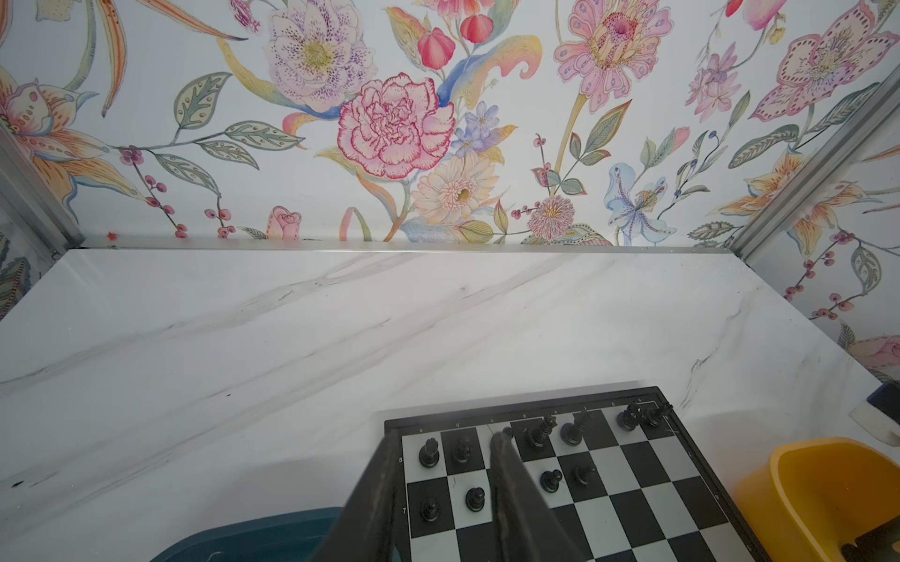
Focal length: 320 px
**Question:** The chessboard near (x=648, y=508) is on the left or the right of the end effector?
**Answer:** Right for the chessboard near (x=648, y=508).

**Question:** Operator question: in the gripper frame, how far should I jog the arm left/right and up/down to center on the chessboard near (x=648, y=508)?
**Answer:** It's 0.183 meters right and 0.214 meters down.

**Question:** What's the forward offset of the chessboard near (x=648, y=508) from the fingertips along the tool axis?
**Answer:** It's 0.100 meters.

